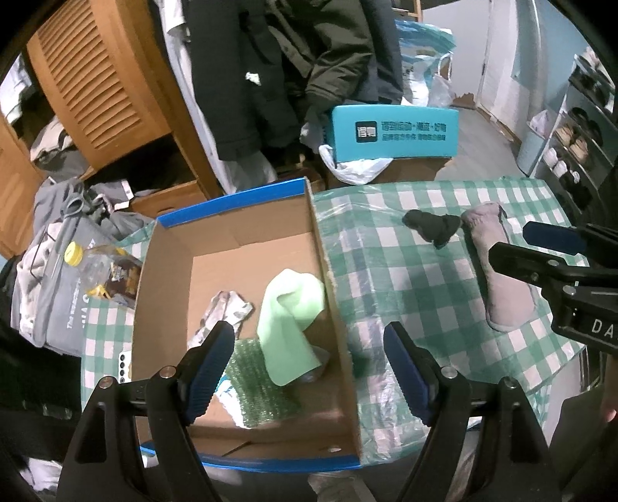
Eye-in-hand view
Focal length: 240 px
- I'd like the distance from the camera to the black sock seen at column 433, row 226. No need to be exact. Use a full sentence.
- The range from the camera to the black sock seen at column 433, row 226 is 13 inches.
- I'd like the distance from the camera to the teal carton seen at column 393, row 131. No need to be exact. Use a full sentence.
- The range from the camera to the teal carton seen at column 393, row 131 is 18 inches.
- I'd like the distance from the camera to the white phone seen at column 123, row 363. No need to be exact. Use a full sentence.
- The range from the camera to the white phone seen at column 123, row 363 is 12 inches.
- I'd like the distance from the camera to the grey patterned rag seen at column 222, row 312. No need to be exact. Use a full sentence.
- The range from the camera to the grey patterned rag seen at column 222, row 312 is 11 inches.
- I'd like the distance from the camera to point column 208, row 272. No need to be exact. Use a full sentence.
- The range from the camera to point column 208, row 272 is 14 inches.
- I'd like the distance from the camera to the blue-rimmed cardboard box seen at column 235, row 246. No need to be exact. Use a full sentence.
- The range from the camera to the blue-rimmed cardboard box seen at column 235, row 246 is 15 inches.
